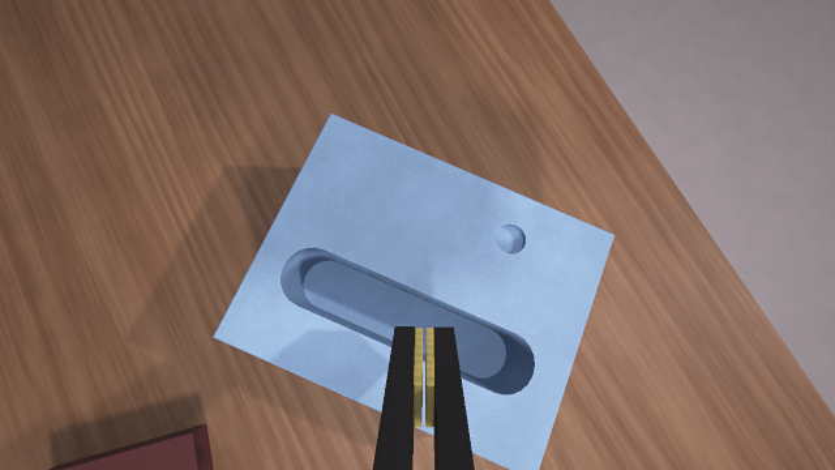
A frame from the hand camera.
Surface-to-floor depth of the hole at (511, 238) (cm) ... 0.4 cm
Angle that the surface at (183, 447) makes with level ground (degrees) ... 0°
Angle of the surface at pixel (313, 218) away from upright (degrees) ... 90°
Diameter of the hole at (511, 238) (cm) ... 1.3 cm
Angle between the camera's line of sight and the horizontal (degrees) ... 78°
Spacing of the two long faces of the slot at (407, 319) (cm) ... 2.5 cm
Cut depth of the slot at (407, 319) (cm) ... 4.1 cm
